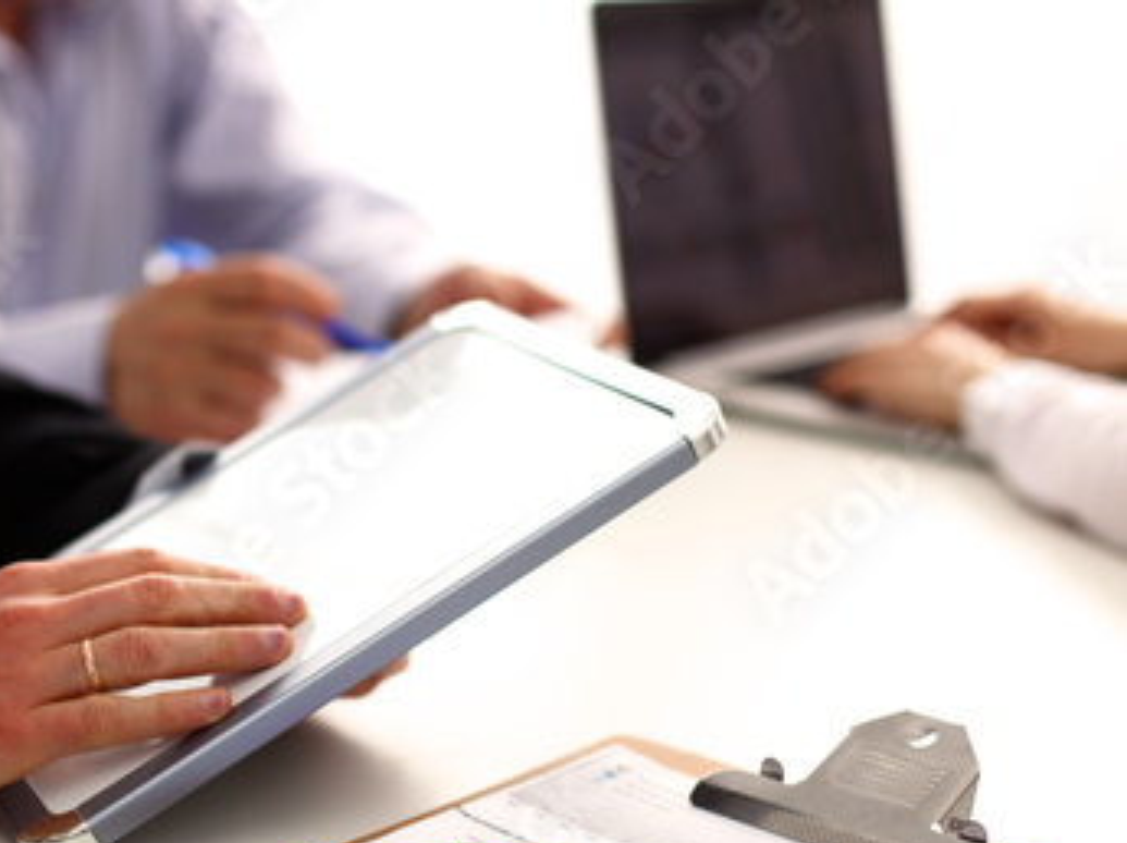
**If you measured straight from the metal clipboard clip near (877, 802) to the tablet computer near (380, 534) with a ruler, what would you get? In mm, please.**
Roughly 178mm in a straight line.

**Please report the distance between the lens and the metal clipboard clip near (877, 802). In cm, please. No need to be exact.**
That's 84cm.

